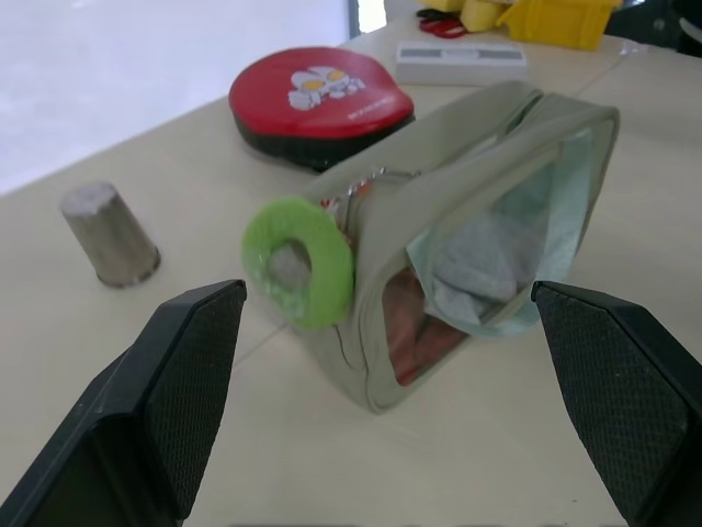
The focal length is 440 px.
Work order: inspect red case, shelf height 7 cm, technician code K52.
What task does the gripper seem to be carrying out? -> It seems to be reaching for a pouch with clear windows to grasp it.
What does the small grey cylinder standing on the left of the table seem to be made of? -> It seems to be made of metal.
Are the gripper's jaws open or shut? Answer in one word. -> Open
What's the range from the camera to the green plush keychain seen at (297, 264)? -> approx. 231 mm
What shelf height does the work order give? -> The work order gives a shelf height of 7 cm.
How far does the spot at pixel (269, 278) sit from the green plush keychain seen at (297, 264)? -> approx. 17 mm
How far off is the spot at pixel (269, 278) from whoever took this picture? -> approx. 233 mm
